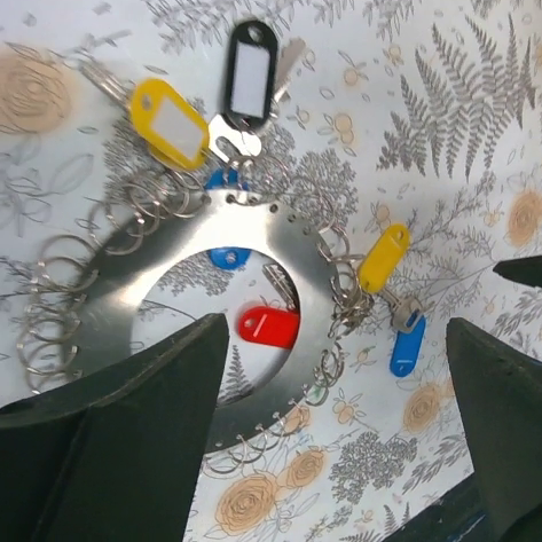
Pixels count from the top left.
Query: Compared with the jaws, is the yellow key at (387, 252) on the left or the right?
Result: right
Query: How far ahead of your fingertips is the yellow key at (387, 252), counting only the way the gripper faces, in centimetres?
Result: about 10.6 centimetres
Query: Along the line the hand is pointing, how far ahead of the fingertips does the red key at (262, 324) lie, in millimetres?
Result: about 49 millimetres
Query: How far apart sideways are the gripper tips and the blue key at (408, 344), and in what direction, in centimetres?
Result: right 4.9 centimetres
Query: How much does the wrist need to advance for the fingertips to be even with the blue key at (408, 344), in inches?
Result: about 3.1 inches
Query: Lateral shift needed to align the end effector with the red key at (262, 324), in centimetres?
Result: left 3.9 centimetres
